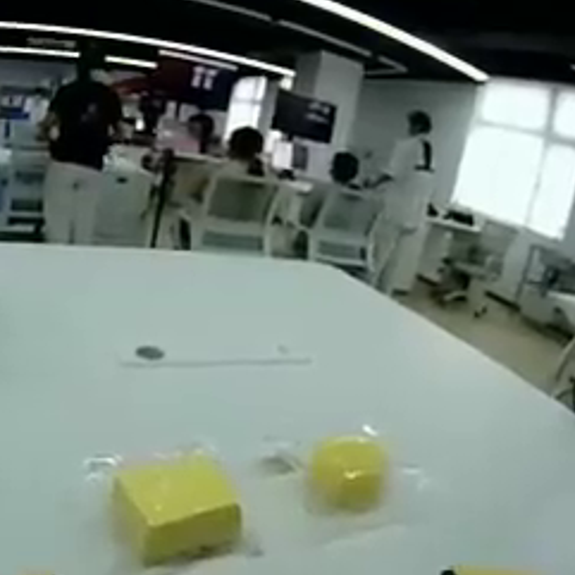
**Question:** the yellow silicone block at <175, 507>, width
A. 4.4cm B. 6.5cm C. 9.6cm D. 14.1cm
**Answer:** C.

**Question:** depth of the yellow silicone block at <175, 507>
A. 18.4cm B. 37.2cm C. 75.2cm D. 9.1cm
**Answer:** B.

